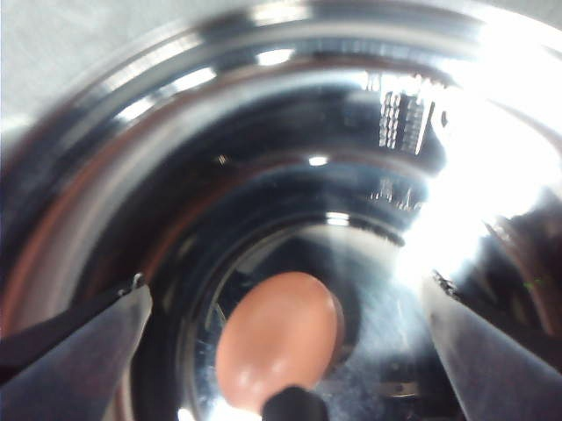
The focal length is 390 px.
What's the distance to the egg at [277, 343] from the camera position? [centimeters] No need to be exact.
14 cm
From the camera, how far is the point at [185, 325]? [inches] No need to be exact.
8 in
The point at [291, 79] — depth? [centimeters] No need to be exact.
15 cm
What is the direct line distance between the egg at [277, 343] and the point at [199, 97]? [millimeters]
98 mm
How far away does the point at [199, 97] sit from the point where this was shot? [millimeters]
155 mm
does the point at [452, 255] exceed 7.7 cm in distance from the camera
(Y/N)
Y
